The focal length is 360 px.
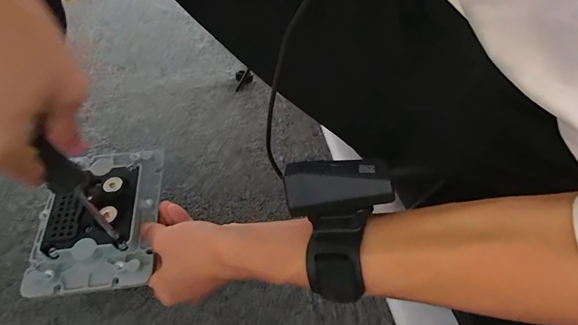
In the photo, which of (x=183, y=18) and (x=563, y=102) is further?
(x=183, y=18)

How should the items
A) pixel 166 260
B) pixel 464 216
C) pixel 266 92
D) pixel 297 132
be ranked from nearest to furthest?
pixel 464 216 < pixel 166 260 < pixel 297 132 < pixel 266 92

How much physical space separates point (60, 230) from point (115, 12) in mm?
497

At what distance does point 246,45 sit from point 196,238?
0.24m

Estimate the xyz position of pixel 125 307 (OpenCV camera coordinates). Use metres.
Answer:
(-0.160, 0.142, 0.355)

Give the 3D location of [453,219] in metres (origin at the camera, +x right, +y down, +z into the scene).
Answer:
(0.098, 0.034, 0.216)

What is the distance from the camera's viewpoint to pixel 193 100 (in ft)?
1.75

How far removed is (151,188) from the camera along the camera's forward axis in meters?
0.39

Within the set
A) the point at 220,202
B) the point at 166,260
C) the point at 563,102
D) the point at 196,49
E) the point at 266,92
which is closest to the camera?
the point at 563,102

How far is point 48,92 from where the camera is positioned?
6.86 inches

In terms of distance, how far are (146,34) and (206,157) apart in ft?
1.02

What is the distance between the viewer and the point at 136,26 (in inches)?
25.53

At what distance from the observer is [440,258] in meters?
0.20

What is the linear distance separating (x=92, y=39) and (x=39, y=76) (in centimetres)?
52.2

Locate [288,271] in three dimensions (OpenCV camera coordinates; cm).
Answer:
(-0.1, 7.3, 24.3)

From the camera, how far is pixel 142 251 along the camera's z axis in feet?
1.13

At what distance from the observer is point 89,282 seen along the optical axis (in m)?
0.33

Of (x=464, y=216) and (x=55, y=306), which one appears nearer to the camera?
(x=464, y=216)

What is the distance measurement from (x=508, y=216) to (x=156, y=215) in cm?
30.4

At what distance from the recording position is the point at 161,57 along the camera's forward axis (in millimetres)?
597

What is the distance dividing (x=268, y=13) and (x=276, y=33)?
25 mm

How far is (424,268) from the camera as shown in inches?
8.10
